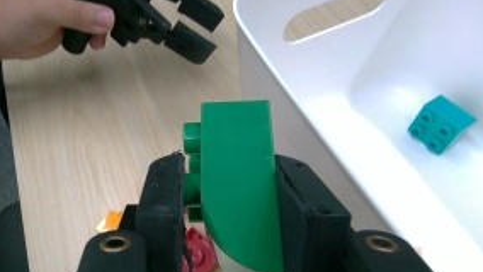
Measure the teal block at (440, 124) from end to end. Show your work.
Real size ≈ 3.3 cm
Edges: (423, 107), (455, 139)
Apparent size = √((455 - 423)² + (139 - 107)²) = 45 px
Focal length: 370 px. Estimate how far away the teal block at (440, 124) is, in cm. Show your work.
Depth = focal length × real size / apparent size = 370 × 3.3 / 45 = 27.1 cm
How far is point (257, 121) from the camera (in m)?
0.118
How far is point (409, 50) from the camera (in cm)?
29.5
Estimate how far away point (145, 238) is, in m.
0.074
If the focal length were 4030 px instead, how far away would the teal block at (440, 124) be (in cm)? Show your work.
Depth = focal length × real size / apparent size = 4030 × 3.3 / 45 = 295.5 cm
